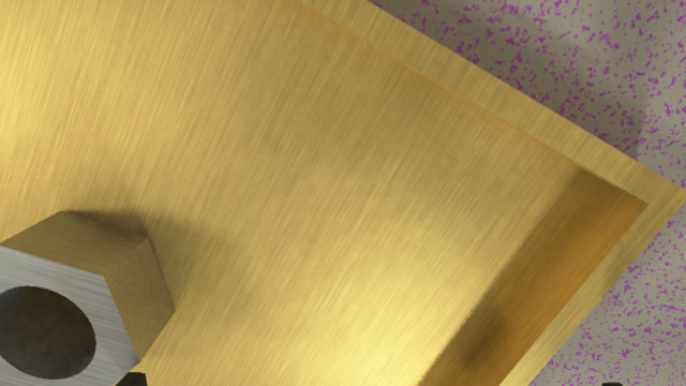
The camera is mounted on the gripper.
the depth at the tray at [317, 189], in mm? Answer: Approximately 104 millimetres
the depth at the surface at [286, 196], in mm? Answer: Approximately 105 millimetres
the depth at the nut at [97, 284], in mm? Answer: Approximately 90 millimetres
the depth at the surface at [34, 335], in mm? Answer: Approximately 106 millimetres
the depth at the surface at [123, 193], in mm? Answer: Approximately 106 millimetres
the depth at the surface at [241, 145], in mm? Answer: Approximately 101 millimetres
